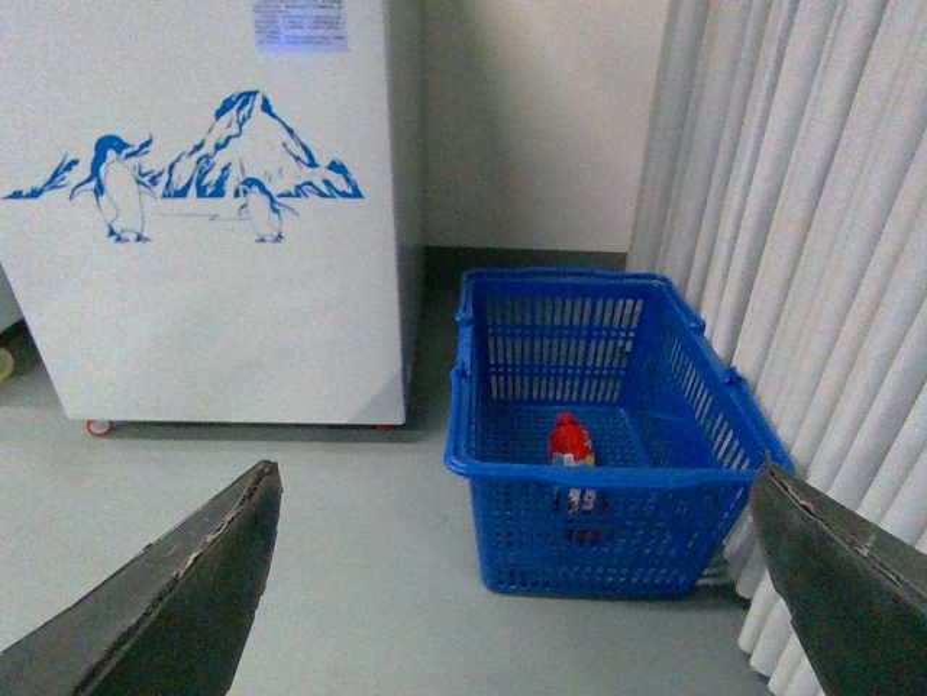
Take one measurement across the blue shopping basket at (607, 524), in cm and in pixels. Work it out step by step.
Physical span ≈ 33.8 cm
Edge pixels: (449, 427), (780, 442)
Span in pixels = √((780 - 449)² + (442 - 427)²) = 331 px
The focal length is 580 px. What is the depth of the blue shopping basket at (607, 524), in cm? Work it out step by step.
Distance from the camera = focal length · physical span / span in pixels = 580 · 33.8 / 331 = 59.2 cm
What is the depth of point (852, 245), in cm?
46.9
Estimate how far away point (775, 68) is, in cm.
58.1
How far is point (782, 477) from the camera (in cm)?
9.3
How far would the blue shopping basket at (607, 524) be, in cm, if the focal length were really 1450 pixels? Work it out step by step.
Distance from the camera = focal length · physical span / span in pixels = 1450 · 33.8 / 331 = 148.1 cm
